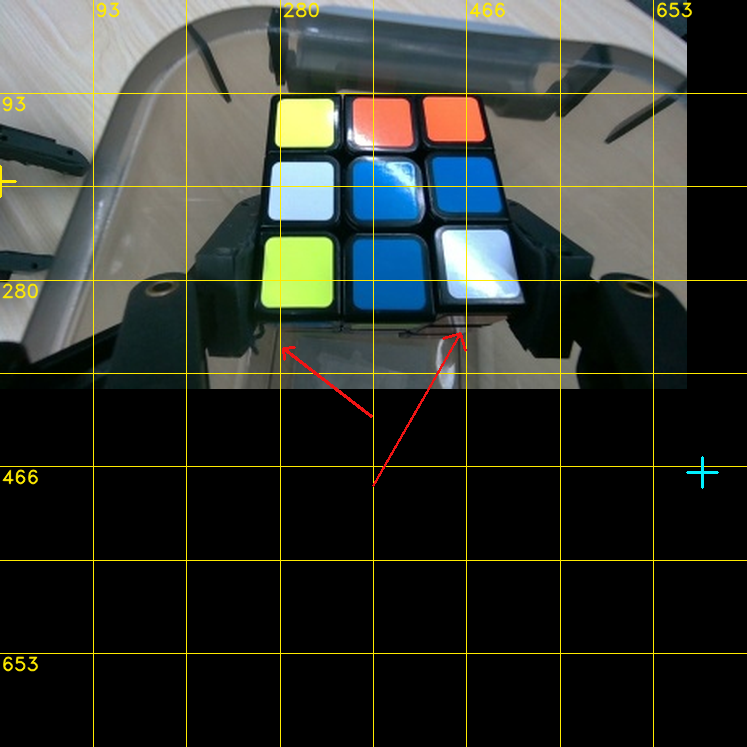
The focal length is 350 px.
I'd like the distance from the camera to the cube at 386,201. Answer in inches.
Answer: 3.2 inches
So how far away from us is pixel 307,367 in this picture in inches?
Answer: 7.2 inches
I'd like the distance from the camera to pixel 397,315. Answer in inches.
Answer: 2.8 inches
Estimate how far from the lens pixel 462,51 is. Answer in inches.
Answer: 4.1 inches
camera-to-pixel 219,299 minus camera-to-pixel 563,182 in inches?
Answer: -6.3 inches
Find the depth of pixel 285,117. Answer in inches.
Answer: 3.6 inches
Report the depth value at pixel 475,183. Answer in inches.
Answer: 3.3 inches
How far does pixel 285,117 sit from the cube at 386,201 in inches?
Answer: 1.3 inches
